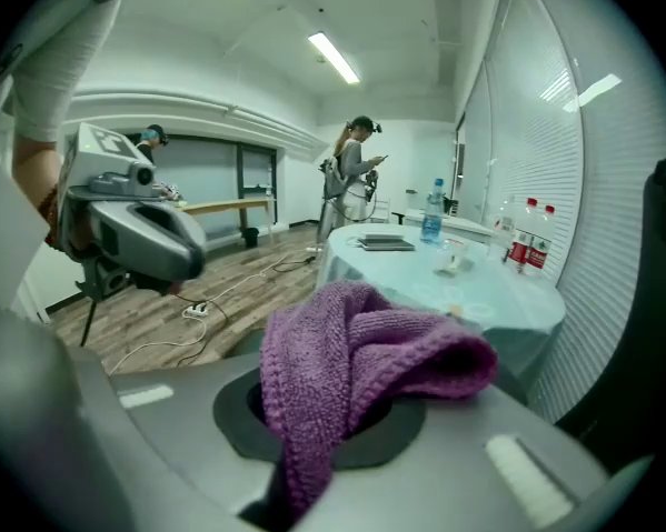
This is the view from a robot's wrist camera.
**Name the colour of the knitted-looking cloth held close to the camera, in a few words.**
Purple

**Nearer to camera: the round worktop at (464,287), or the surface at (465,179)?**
The round worktop at (464,287).

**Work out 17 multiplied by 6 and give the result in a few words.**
102

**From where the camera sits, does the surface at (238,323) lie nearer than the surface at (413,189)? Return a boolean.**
True

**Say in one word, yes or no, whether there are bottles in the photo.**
Yes

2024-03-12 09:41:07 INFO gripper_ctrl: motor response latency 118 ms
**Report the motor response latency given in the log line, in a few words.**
118 ms

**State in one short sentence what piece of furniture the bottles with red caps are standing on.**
The bottles with red caps are on the round table.

